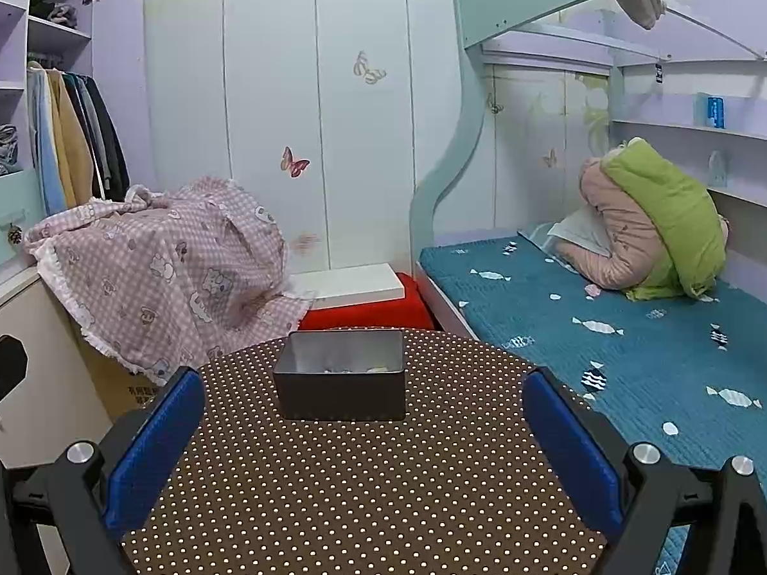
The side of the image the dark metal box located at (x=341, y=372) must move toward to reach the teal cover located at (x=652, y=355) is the right.
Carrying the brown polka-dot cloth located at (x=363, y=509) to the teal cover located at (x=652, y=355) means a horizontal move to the right in the frame.
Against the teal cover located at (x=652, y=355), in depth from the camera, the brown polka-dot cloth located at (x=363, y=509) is closer.
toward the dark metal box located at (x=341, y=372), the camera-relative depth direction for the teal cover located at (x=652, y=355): closer
